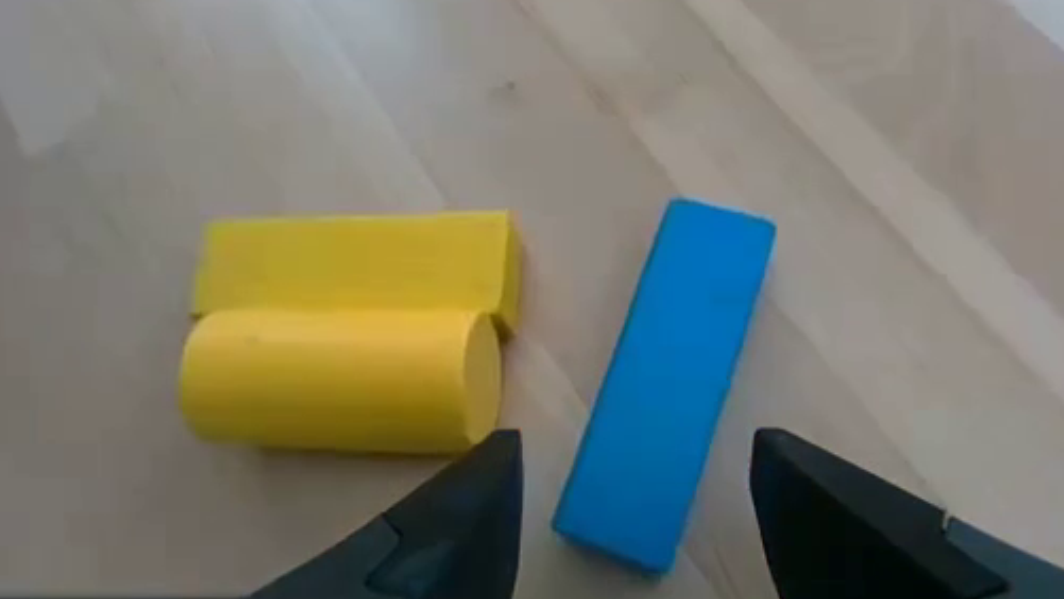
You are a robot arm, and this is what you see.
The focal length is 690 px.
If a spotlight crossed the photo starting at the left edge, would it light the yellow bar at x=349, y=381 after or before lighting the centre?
before

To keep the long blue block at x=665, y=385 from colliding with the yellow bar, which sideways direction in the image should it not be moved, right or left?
left

